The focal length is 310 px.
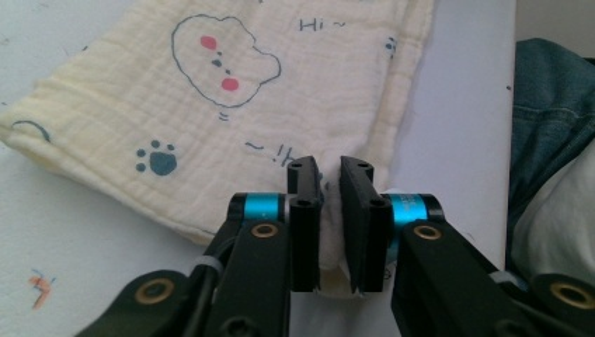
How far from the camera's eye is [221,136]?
12.4 centimetres

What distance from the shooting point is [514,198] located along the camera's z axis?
0.730ft

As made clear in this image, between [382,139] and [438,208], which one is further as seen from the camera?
[382,139]

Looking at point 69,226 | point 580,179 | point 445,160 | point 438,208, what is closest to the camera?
point 438,208

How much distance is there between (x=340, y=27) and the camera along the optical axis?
0.567ft

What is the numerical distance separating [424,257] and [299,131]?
0.081 metres

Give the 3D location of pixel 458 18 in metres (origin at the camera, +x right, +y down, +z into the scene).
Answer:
(0.104, -0.097, 0.196)

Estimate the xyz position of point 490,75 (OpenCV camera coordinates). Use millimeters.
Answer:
(109, -53, 170)

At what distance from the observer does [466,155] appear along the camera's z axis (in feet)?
0.460

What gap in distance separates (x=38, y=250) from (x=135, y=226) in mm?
38

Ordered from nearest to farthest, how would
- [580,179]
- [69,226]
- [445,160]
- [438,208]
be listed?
[438,208] < [69,226] < [445,160] < [580,179]

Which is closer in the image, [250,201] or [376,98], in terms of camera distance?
[250,201]

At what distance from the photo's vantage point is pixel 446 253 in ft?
0.207

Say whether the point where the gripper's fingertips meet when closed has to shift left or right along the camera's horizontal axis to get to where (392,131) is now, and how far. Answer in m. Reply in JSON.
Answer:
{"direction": "right", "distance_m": 0.033}

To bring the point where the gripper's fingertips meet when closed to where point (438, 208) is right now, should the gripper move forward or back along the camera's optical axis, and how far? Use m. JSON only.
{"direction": "back", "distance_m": 0.034}

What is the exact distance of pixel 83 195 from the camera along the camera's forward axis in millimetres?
115

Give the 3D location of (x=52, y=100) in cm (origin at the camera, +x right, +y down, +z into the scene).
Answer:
(-8.3, -2.3, 10.2)

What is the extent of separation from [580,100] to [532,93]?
31 millimetres

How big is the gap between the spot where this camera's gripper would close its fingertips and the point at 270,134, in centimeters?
3.4

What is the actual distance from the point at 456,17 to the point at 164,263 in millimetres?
219

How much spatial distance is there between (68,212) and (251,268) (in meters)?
0.097

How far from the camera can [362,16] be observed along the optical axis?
0.578ft

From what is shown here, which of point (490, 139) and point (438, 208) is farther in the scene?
point (490, 139)

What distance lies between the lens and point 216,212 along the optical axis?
0.329ft

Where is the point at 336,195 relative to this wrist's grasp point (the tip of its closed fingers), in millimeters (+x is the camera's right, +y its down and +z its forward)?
(3, 2, -10)

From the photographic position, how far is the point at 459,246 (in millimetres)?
65

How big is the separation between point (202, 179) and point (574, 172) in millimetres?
227
